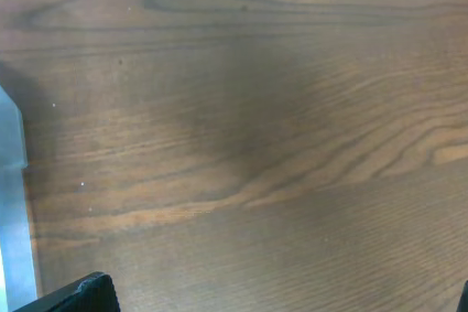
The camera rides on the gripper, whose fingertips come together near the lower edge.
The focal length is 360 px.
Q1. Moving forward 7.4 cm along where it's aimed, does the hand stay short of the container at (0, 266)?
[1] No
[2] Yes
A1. 2

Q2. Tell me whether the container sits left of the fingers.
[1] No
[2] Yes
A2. 2

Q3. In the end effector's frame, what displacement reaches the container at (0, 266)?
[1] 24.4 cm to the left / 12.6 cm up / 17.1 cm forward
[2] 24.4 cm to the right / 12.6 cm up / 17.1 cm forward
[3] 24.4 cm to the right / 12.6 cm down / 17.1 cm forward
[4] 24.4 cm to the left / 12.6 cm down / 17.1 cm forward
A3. 4

